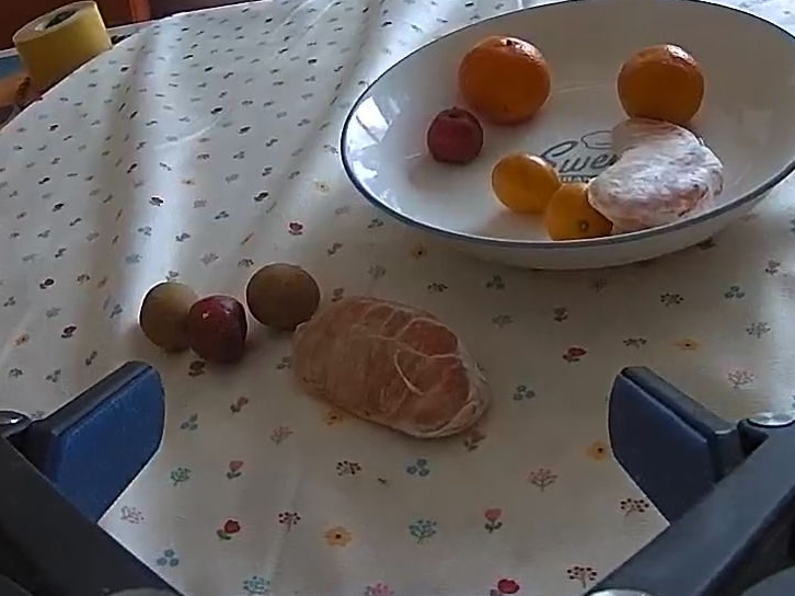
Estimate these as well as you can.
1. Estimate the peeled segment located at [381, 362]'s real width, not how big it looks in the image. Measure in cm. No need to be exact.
4 cm
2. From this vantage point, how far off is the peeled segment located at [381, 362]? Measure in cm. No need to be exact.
26 cm
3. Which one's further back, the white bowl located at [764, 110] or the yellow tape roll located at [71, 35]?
the yellow tape roll
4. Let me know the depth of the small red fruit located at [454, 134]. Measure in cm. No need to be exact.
37 cm
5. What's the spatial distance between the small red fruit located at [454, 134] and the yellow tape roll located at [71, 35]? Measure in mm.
418 mm
